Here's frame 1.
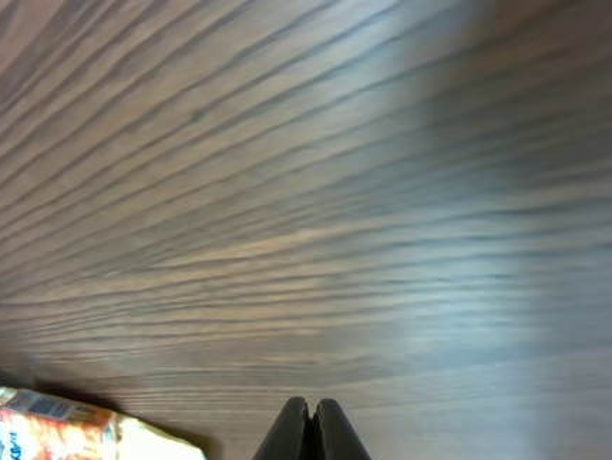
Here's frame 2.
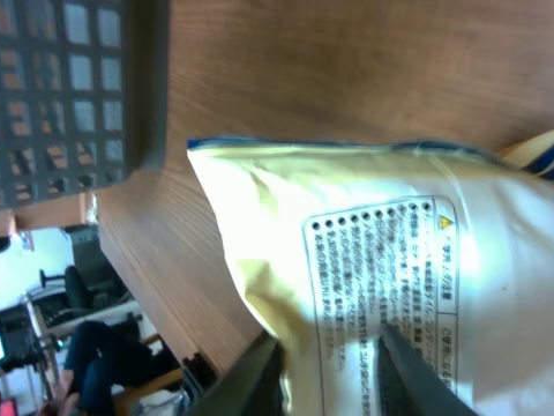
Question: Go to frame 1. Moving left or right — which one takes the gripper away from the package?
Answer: right

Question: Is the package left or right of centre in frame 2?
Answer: right

